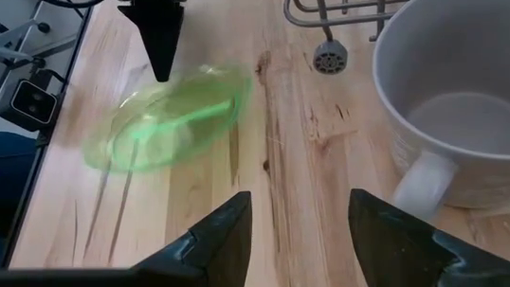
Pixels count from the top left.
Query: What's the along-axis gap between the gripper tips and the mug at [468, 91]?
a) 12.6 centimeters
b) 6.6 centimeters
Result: a
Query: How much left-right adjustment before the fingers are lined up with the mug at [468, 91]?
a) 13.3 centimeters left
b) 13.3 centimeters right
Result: b
